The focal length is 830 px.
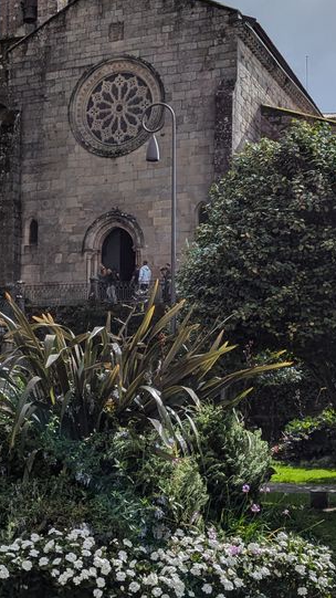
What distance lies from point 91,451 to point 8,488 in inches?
28.7

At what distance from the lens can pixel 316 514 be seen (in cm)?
1148

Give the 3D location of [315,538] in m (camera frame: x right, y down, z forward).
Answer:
(1.32, 2.14, 7.65)

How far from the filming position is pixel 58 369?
7570 millimetres

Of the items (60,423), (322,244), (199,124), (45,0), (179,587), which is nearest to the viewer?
(179,587)

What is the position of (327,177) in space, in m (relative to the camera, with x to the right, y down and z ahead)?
(2.25, -1.73, 11.75)

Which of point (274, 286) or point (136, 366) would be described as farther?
point (274, 286)

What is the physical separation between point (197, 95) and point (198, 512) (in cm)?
2356

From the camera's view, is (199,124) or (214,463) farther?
(199,124)

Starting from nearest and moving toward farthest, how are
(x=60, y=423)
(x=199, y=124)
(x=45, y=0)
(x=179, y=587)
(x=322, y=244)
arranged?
(x=179, y=587), (x=60, y=423), (x=322, y=244), (x=199, y=124), (x=45, y=0)

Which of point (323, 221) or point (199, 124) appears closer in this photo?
point (323, 221)

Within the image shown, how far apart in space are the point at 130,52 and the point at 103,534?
26.3 m

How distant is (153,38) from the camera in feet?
97.7

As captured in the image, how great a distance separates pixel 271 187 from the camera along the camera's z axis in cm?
1215

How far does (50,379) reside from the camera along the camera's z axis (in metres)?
7.43

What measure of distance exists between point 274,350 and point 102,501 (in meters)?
6.61

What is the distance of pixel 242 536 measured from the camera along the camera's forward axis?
6885 mm

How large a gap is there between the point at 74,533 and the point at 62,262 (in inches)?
971

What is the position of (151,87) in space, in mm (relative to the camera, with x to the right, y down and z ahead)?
(-578, -7634, 29640)

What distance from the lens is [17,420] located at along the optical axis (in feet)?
21.7

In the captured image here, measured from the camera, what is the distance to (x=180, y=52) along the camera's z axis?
29.3 metres

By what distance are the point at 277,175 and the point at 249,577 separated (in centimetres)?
716

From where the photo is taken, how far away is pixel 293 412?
22.9m
